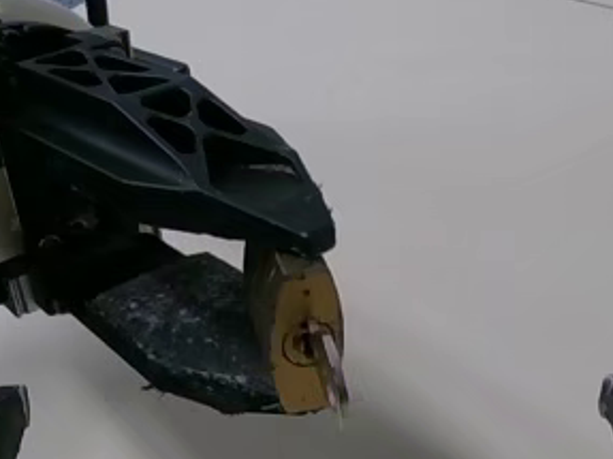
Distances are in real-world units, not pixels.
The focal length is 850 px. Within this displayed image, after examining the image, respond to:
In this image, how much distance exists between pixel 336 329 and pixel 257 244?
0.057 feet

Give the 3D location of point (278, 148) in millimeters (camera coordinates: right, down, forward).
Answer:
(-4, -12, 126)

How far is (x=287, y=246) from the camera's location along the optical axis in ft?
0.38

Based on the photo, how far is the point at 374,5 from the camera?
1.560 feet

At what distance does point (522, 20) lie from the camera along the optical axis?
0.41m

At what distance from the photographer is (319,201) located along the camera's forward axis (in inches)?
4.69

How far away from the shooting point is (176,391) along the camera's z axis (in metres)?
0.14

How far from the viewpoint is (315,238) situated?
114 millimetres

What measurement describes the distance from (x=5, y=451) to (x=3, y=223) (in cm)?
7.4

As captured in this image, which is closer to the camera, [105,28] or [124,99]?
[124,99]

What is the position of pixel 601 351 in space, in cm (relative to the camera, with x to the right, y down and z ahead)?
(8.3, 3.5, 24.3)

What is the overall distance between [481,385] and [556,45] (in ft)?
0.62

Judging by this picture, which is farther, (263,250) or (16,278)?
(16,278)

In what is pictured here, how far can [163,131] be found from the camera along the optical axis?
0.13 meters

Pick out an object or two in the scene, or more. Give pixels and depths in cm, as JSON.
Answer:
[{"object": "key", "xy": [321, 359], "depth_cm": 12.2}]

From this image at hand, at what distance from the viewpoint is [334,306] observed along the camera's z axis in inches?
4.78
